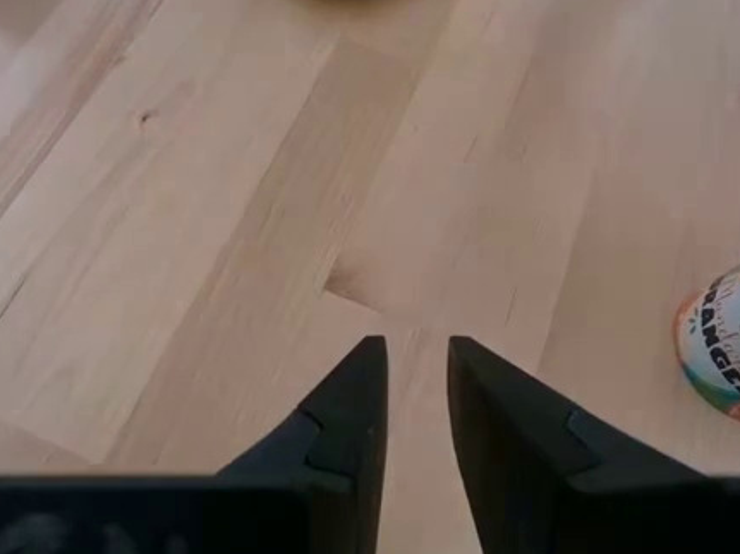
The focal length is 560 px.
From this vantage point, how far off is the spot at (x=438, y=342)?
Answer:
~229 millimetres
Tell me the distance from the camera to the spot at (x=304, y=24).
Answer:
~288 millimetres
Which one's further back, the spot at (x=588, y=40) or the spot at (x=459, y=247)?
Answer:
The spot at (x=588, y=40)
Figure out whether the spot at (x=349, y=462) or the spot at (x=503, y=95) is nearer the camera.
Answer:
The spot at (x=349, y=462)
